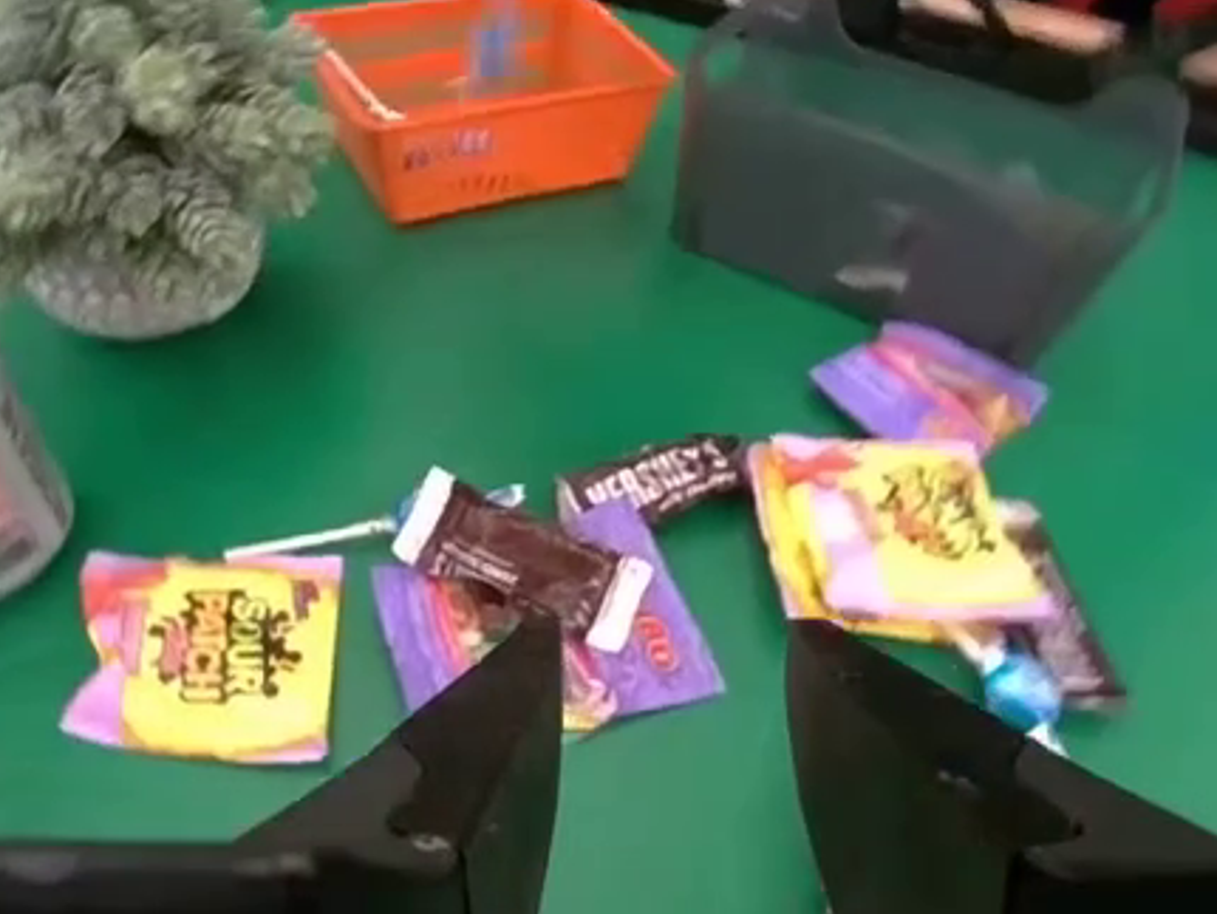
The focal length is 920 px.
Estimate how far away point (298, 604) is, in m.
0.285
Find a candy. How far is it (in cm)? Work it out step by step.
Pixel: (213, 635)
Opposite edges: (95, 644), (332, 664)
Span in the image = √((332 - 95)² + (664 - 644)²) = 238 px
Actual span ≈ 6.8 cm
Depth = focal length · actual span / span in the image = 920 · 6.8 / 238 = 26.3 cm
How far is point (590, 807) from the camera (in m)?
0.259
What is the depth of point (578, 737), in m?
0.272
